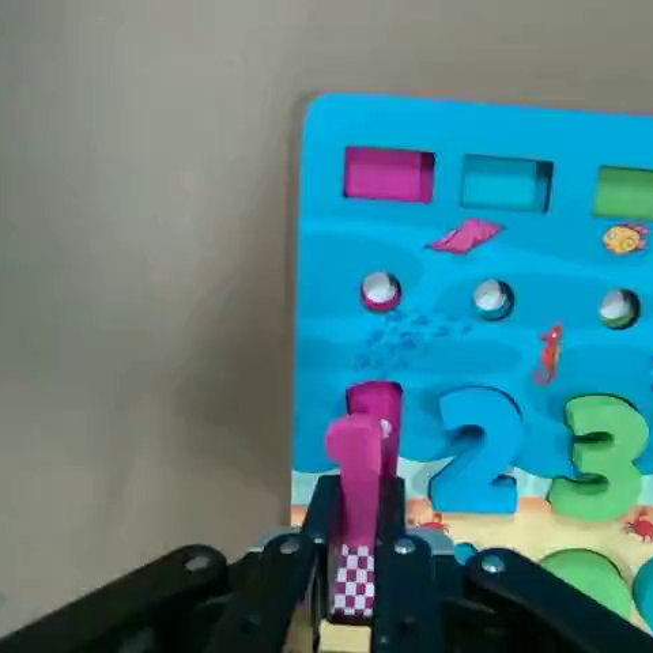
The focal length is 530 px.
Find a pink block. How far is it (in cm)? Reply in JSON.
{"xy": [399, 176], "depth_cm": 14.4}
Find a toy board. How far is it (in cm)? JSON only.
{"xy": [562, 305], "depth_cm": 15.0}
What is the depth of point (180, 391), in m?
0.16
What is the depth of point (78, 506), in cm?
16.9
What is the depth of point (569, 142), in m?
0.14
